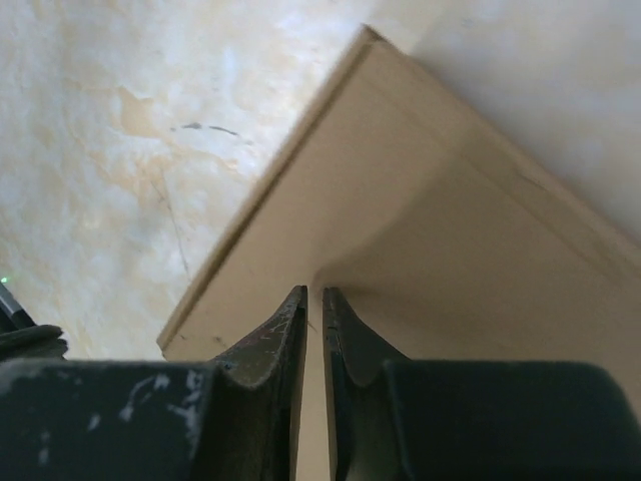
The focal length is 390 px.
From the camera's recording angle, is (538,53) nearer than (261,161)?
Yes

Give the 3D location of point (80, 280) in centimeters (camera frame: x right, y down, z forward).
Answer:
(-19.6, 3.0, 31.7)

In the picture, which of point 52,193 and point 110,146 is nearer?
point 110,146

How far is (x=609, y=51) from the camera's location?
0.15m

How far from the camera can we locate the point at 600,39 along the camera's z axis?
14.8cm

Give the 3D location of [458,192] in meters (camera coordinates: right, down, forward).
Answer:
(0.049, -0.018, 0.140)

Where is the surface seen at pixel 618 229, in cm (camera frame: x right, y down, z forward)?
(12.3, -0.6, 16.1)

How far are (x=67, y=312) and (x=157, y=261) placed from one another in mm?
130

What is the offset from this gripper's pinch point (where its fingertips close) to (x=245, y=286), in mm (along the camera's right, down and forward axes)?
(-30, -1, 27)

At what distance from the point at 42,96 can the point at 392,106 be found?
0.28 metres

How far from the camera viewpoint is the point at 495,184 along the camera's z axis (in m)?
0.14

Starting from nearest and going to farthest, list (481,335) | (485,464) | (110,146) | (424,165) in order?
(485,464) → (424,165) → (481,335) → (110,146)

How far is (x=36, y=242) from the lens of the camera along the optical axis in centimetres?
32.8

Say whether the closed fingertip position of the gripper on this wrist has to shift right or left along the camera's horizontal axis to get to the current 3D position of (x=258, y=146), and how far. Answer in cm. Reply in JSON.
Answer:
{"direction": "left", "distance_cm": 3.1}

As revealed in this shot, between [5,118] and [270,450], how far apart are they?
0.36 meters

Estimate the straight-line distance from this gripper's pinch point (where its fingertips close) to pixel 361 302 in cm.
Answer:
2.6

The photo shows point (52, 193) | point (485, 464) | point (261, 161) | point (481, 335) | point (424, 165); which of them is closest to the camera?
point (485, 464)

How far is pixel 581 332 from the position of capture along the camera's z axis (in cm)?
14.9

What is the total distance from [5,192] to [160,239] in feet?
0.56

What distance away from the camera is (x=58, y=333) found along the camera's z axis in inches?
7.64

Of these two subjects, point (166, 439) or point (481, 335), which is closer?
point (166, 439)

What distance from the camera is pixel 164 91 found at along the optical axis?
235 millimetres

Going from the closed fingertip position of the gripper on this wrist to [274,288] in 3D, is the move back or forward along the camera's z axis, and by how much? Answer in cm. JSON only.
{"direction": "forward", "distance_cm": 2.4}

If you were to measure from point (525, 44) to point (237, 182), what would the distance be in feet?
0.52

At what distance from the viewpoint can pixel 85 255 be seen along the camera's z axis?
306mm

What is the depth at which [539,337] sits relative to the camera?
15.3cm

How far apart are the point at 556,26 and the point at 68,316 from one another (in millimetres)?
391
